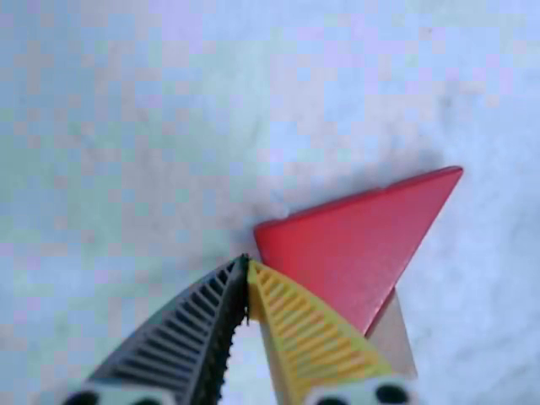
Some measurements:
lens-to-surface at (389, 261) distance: 12.1 cm
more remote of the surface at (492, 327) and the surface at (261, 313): the surface at (492, 327)
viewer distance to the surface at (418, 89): 12.1 cm
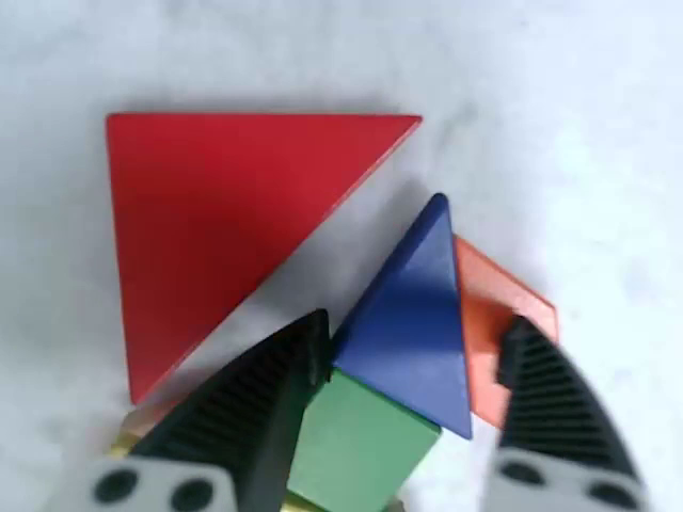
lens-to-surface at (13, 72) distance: 9.6 cm
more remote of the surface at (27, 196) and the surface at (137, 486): the surface at (27, 196)
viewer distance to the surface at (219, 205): 10.6 cm
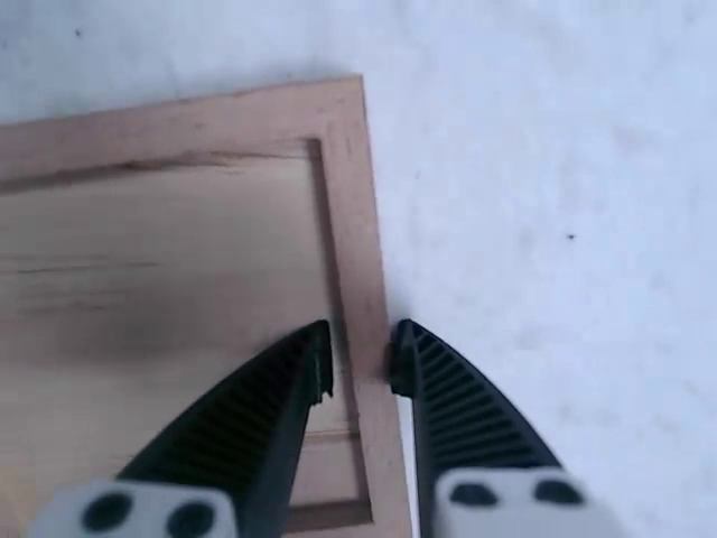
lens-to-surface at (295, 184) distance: 12.0 cm
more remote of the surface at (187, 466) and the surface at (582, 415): the surface at (582, 415)
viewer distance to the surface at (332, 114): 10.8 cm
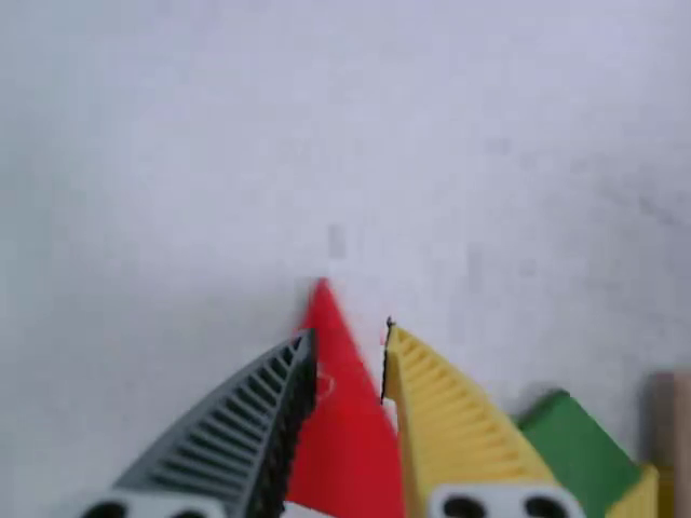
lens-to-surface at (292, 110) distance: 17.5 cm
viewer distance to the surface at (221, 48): 18.0 cm
